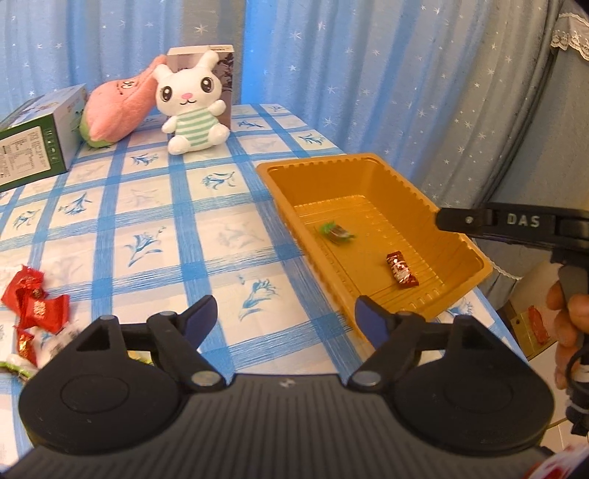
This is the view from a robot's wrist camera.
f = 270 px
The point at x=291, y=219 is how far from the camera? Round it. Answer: 28 cm.
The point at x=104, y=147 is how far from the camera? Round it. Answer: 47 cm.
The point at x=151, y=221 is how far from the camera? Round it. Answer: 34 cm.
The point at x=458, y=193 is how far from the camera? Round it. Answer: 106 cm.
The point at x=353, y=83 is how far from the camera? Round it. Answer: 71 cm.
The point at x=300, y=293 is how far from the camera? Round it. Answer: 30 cm.
